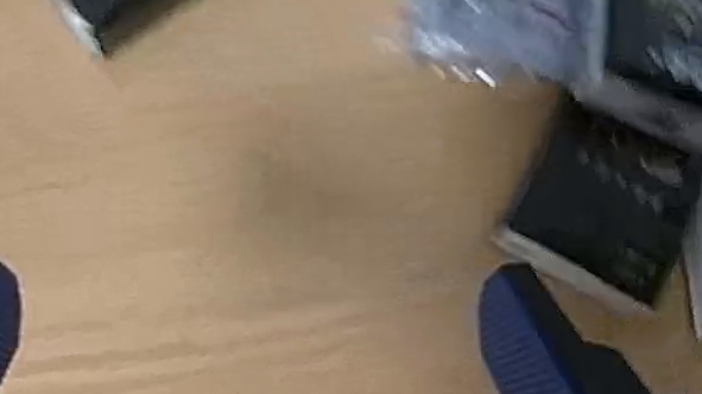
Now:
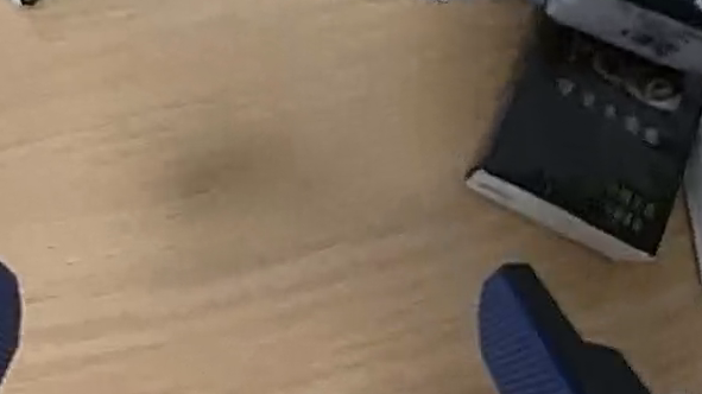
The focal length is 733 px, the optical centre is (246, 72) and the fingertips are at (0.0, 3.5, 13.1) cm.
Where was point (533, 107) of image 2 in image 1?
[555, 175]
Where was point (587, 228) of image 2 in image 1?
[596, 282]
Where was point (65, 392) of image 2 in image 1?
out of view
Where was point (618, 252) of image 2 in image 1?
[622, 305]
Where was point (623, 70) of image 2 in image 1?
[635, 147]
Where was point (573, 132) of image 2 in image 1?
[588, 198]
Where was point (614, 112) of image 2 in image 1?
[625, 182]
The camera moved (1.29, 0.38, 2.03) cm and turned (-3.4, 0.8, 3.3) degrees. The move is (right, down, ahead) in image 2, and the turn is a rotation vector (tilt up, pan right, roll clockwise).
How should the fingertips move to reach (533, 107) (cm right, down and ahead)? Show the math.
Same point in image 1: (555, 175)
Lens distortion: too large to triangulate
Depth ≈ 16.1 cm
Right of the camera ≈ 6.7 cm
Down from the camera ≈ 0.8 cm
Offset = (right, down, depth) − fingertips = (6.7, 0.8, 16.1) − (0.0, 3.5, 13.1) = (6.7, -2.7, 3.0) cm
Between the fingers? no
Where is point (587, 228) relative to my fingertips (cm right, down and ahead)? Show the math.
Same point in image 1: (596, 282)
Lens distortion: too large to triangulate
Depth ≈ 15.4 cm
Right of the camera ≈ 7.9 cm
Down from the camera ≈ 3.6 cm
Offset = (right, down, depth) − fingertips = (7.9, 3.6, 15.4) − (0.0, 3.5, 13.1) = (7.9, 0.1, 2.3) cm
Between the fingers? no
